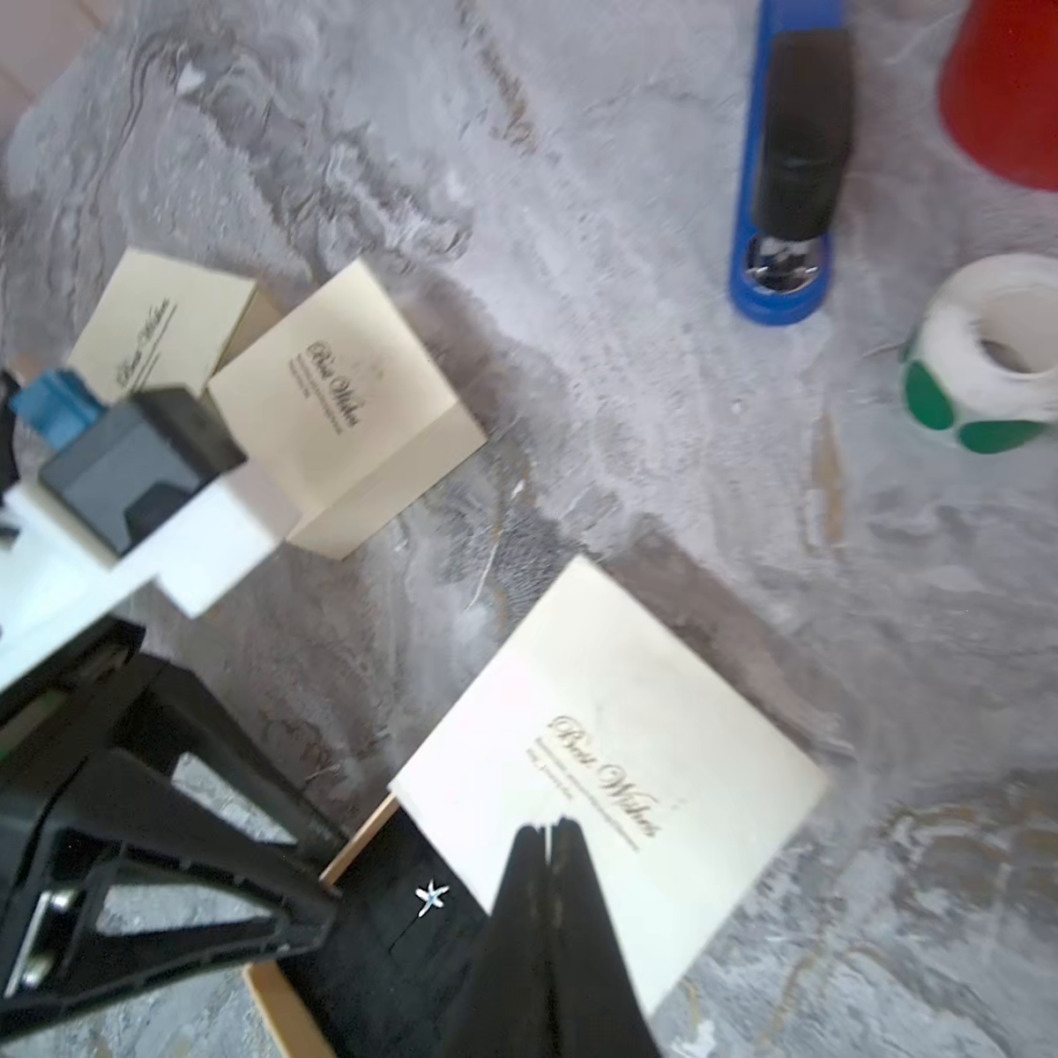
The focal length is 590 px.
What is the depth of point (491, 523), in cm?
23.6
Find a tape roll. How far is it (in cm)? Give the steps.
Location: (1018, 343)
Endpoints: (959, 270), (1053, 421)
Size in pixels = sqrt((1053 - 959)^2 + (421 - 270)^2) = 178 px
Physical size ≈ 5.3 cm
Distance = focal length * physical size / size in pixels = 590 * 5.3 / 178 = 17.6 cm
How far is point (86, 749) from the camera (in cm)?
14.5
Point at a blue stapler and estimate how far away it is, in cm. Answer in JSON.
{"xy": [800, 119], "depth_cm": 18.3}
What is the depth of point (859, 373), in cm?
21.8
